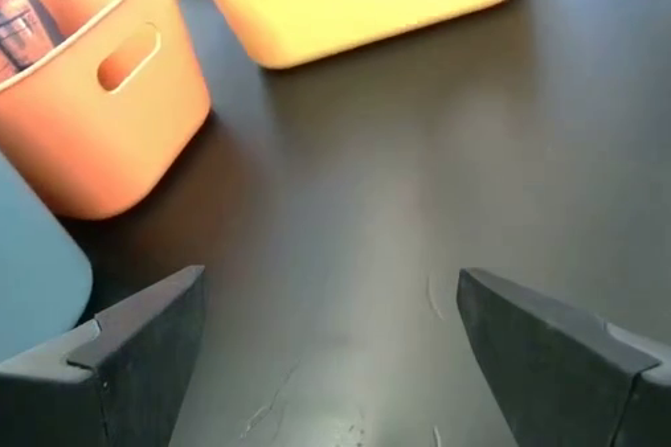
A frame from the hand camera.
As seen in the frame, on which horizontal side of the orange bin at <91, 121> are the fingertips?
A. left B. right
B.
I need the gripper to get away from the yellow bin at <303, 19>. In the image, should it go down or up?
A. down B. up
A.
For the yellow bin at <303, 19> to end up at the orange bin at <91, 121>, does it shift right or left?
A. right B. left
B.
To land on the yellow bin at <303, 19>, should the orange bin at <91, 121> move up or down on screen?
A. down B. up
B.
